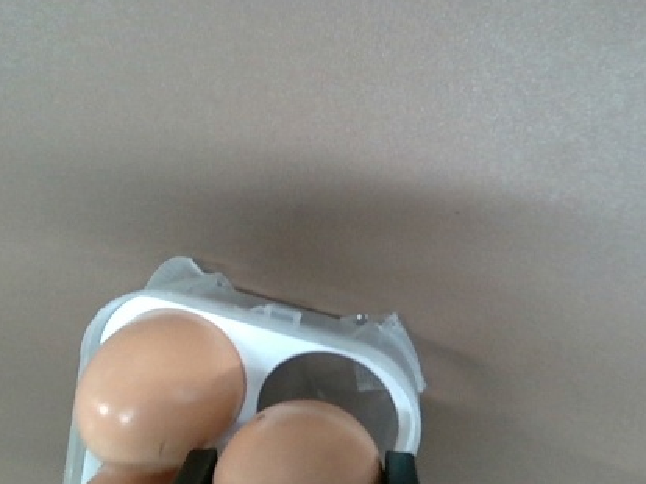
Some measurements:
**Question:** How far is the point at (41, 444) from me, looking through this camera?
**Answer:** Looks like 22.8 centimetres.

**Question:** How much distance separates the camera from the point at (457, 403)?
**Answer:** 19.6 centimetres, roughly.

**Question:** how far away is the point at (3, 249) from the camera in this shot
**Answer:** The point at (3, 249) sits about 22.1 centimetres away.

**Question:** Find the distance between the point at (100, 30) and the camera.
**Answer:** 20.4 centimetres.

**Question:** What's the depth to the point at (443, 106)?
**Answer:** Around 18.6 centimetres.

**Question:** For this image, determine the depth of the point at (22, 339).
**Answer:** Roughly 22.4 centimetres from the viewpoint.

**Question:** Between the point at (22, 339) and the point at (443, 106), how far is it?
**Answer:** That's roughly 17.1 centimetres.

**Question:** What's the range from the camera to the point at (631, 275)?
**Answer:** Roughly 18.1 centimetres from the viewpoint.

